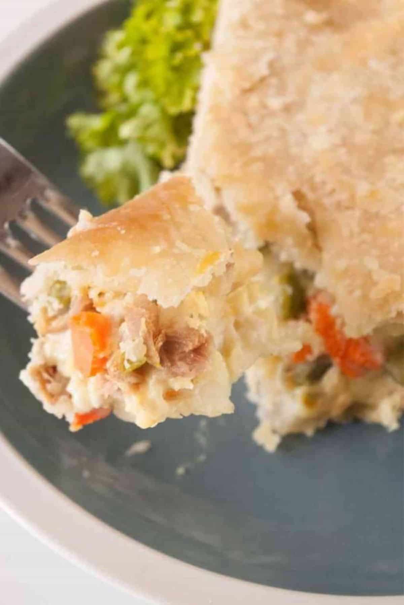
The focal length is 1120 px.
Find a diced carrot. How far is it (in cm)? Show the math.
Position in the image: (340, 344)
Opposite edges: (308, 301), (369, 369)
Span in pixels = √((369 - 308)² + (369 - 301)²) = 91 px
True span ≈ 2.3 cm
Depth = focal length · true span / span in pixels = 1120 · 2.3 / 91 = 28.3 cm
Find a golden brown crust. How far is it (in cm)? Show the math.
Position in the image: (149, 245)
Opposite edges: (31, 261), (228, 234)
Span in pixels = √((228 - 31)² + (261 - 234)²) = 199 px
True span ≈ 3.8 cm
Depth = focal length · true span / span in pixels = 1120 · 3.8 / 199 = 21.4 cm
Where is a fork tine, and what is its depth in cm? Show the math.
Position in the image: (37, 228)
Opposite edges: (18, 216), (57, 242)
Span in pixels = √((57 - 18)² + (242 - 216)²) = 47 px
True span ≈ 1.1 cm
Depth = focal length · true span / span in pixels = 1120 · 1.1 / 47 = 26.2 cm
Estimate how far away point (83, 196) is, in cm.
33.2
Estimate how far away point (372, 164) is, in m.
0.261
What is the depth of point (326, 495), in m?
0.269
